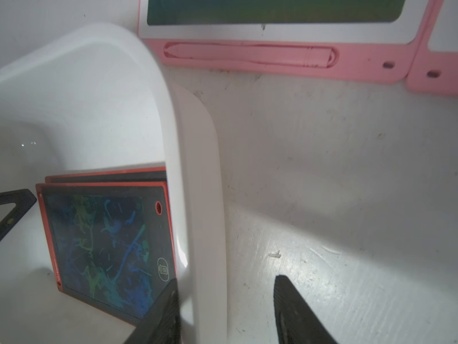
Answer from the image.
the tablet seen at (108, 227) side-to-side offset from the jaws (inches; count right as positive) = -3.7
the tablet seen at (108, 227) forward offset from the gripper tips along the gripper's pointing direction (inches) = 2.9
